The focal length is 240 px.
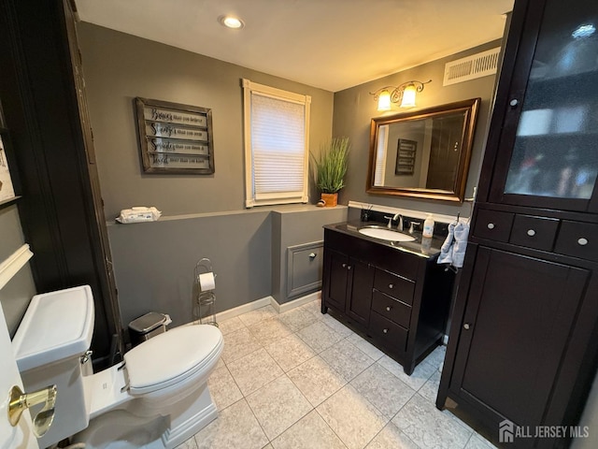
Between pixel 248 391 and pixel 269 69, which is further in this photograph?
pixel 269 69

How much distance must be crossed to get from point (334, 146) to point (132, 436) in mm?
2789

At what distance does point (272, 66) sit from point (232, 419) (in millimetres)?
2611

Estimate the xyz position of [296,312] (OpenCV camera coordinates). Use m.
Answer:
(-0.02, 0.90, 2.47)

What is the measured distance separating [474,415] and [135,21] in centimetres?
307

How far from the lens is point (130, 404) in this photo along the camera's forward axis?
3.81ft

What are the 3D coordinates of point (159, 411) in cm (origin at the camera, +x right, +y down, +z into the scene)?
(-70, 94, 122)

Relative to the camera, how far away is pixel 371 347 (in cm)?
201

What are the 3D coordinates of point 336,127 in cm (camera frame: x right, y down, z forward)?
(43, -110, 276)

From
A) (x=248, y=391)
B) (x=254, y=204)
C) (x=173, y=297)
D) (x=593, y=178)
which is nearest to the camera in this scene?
(x=593, y=178)

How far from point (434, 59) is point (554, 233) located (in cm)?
160

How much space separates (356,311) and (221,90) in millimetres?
2205

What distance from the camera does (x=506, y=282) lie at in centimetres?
115

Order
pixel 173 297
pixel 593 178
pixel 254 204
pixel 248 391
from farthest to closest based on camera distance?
pixel 254 204, pixel 173 297, pixel 248 391, pixel 593 178

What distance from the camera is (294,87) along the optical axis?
2445mm

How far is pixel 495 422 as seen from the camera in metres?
1.25

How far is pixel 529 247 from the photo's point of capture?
1.07 meters

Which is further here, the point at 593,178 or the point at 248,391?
the point at 248,391

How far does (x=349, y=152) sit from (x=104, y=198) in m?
2.24

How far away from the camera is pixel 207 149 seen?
6.81ft

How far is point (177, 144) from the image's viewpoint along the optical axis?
1.94m

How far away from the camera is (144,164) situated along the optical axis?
1829 mm

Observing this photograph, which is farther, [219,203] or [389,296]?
[219,203]
